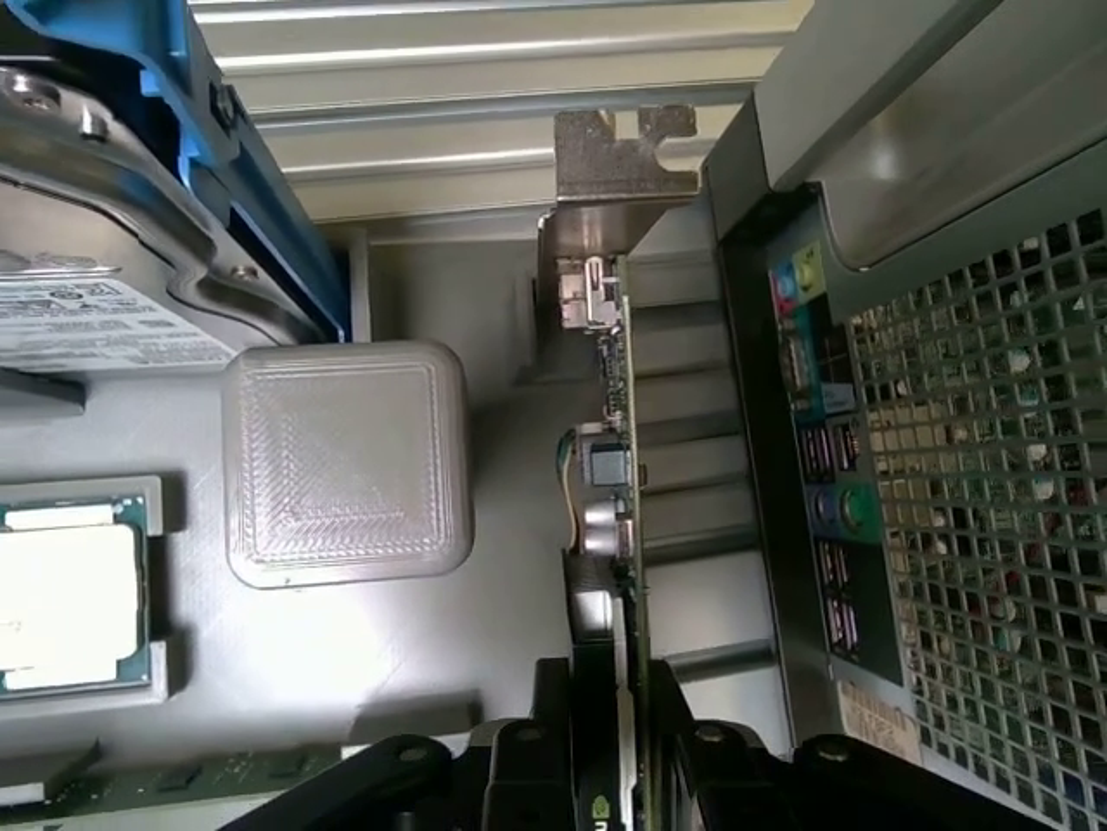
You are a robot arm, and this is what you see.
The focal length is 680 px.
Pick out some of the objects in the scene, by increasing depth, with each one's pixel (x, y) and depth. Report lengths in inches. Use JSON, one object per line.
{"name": "hard drive", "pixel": [146, 220], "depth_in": 4.0}
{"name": "computer processor", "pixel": [75, 599], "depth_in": 7.5}

